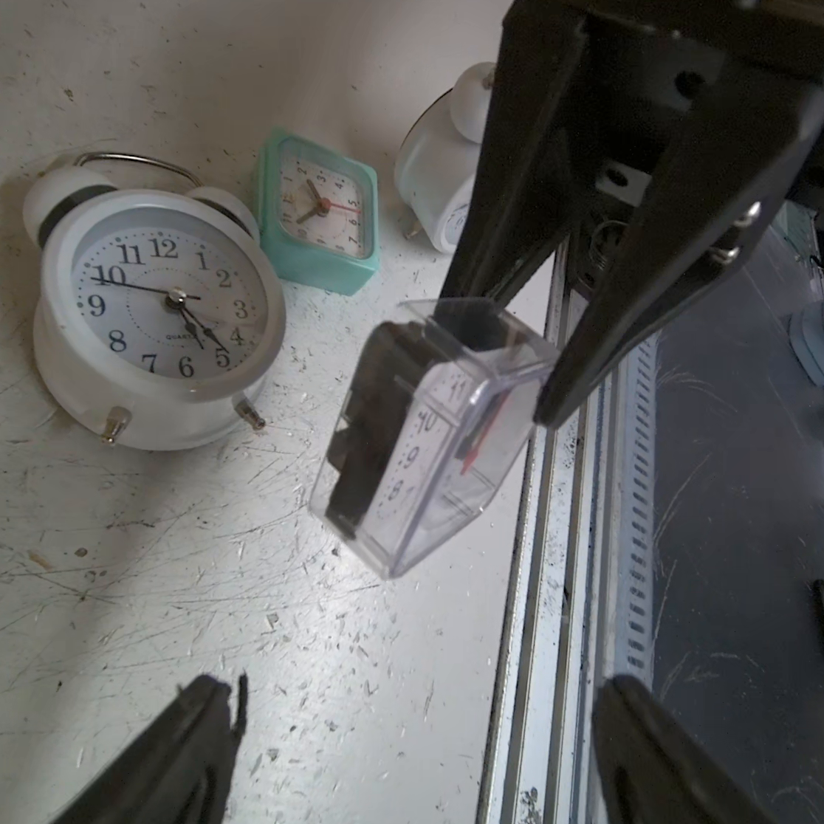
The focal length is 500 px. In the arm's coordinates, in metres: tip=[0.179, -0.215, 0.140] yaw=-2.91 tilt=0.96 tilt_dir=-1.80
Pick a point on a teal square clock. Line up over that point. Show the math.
Teal square clock: at (321, 215)
Spot straight below the gripper: (244, 657)
Offset right in the image ≈ 0.010 m
Offset up in the image ≈ 0.193 m
Image right, in the arm's axes = (cos(yaw), sin(yaw)) = (cos(-2.91), sin(-2.91)) = (-0.973, -0.230)
Image up, in the arm's axes = (-sin(yaw), cos(yaw)) = (0.230, -0.973)
Move = offset right × image right + offset up × image up = 0.010 × (-0.973, -0.230) + 0.193 × (0.230, -0.973) = (0.035, -0.190) m
Goal = tip + move = (0.179, -0.215) + (0.035, -0.190) = (0.214, -0.405) m
Length of the move = √(0.035² + (-0.190)²) = 0.193 m
Lined up already (within 0.02 m)? 0.193 ≥ 0.02, so no
